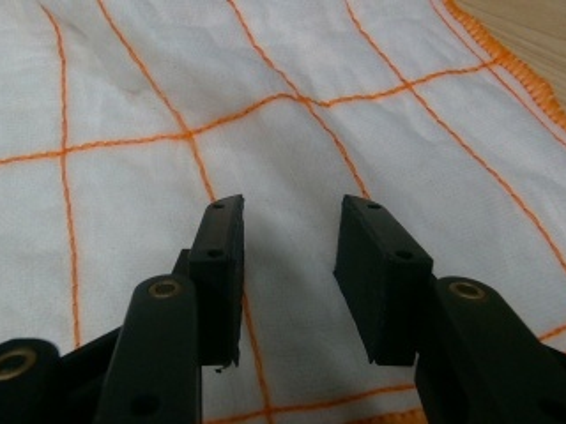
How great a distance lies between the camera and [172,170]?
4.90 inches

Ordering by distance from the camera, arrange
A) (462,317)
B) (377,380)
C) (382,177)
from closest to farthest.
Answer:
(462,317) < (377,380) < (382,177)

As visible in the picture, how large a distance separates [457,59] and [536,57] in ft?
0.096

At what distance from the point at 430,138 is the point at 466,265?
0.145 feet

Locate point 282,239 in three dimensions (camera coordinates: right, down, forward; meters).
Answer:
(-0.001, 0.008, 0.110)

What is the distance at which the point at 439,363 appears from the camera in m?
0.067

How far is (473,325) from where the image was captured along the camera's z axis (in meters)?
0.061

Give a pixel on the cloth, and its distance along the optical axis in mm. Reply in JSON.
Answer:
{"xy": [145, 98], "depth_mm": 136}

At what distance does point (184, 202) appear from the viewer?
120 mm

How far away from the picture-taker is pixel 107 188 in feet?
0.396

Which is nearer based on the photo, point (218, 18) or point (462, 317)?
point (462, 317)

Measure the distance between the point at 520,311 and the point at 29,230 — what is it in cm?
14.6

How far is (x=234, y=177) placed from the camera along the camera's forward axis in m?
0.124

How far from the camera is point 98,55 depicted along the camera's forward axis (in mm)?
144

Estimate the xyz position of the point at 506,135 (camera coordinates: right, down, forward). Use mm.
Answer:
(75, -26, 135)

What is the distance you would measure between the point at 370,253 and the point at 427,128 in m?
0.074

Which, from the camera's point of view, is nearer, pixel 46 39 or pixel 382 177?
pixel 382 177

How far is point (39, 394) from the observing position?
4.9 cm
